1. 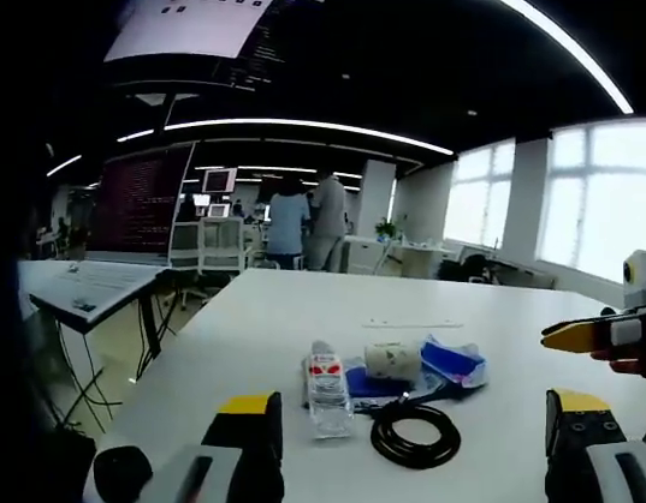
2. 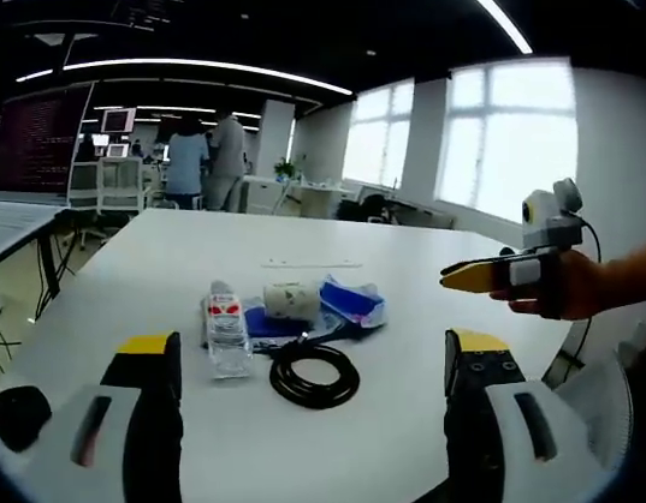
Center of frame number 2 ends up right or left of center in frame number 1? right
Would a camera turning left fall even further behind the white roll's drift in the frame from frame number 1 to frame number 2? no
